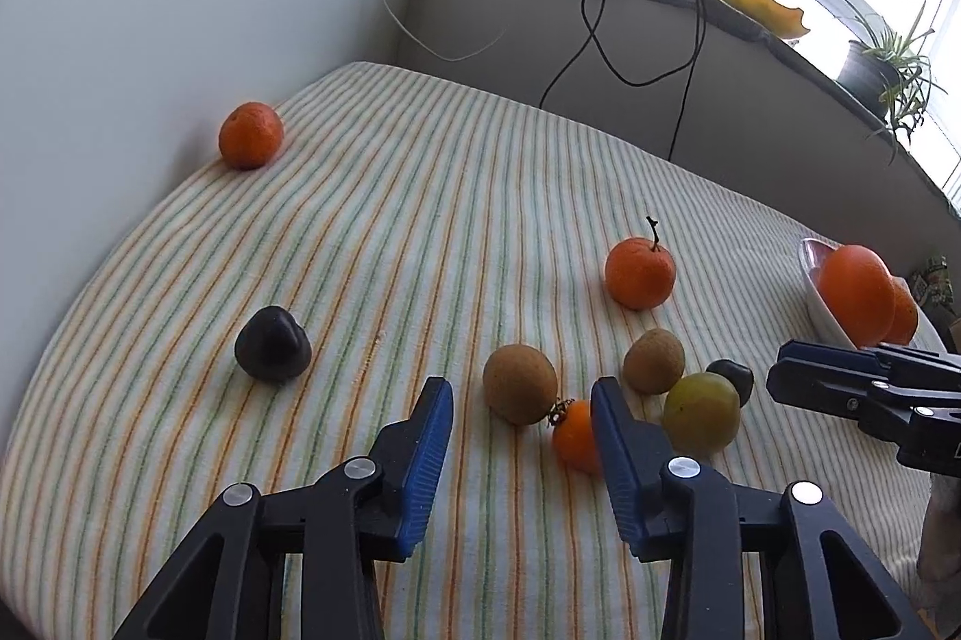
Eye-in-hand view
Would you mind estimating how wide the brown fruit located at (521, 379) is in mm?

The width of the brown fruit located at (521, 379) is 25 millimeters.

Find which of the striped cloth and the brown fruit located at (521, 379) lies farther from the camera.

Of the striped cloth and the brown fruit located at (521, 379), the one farther from the camera is the striped cloth.

